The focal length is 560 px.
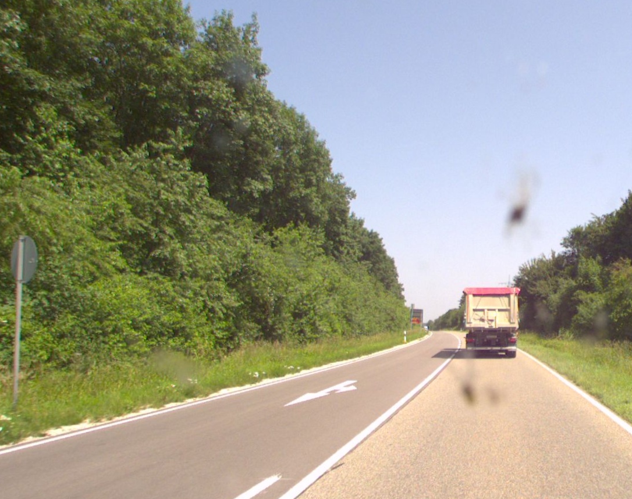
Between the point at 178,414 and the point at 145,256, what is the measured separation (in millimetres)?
17174

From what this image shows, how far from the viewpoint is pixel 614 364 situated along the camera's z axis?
1717cm

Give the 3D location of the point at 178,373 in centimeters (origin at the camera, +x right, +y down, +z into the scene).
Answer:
(-339, 332, 1648)

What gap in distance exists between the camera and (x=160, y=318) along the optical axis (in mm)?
21253

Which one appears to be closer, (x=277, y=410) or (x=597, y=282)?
(x=277, y=410)

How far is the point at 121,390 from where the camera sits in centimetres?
1340

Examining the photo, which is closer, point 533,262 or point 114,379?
point 114,379

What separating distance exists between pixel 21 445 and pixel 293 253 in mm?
33666

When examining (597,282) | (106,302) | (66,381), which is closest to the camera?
(66,381)

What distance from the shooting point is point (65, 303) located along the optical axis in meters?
16.9

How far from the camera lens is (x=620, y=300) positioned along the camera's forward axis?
91.7 ft

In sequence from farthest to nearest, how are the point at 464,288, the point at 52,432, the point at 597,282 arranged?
the point at 597,282 > the point at 464,288 > the point at 52,432

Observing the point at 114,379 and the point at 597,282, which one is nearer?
the point at 114,379

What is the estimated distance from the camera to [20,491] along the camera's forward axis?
6080 millimetres

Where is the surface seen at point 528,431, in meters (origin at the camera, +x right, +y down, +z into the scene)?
(2.97, 2.53, 7.36)

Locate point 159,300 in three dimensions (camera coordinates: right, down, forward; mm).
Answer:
(-5355, 1991, 23461)

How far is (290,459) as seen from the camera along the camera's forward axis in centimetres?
653

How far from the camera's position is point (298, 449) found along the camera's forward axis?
7.18 m

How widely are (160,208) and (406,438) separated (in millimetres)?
18792

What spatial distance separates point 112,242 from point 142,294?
12.8 feet

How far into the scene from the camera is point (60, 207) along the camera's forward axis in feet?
63.1

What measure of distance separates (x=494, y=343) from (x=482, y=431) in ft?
60.5

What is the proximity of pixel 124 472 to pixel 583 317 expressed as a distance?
1484 inches
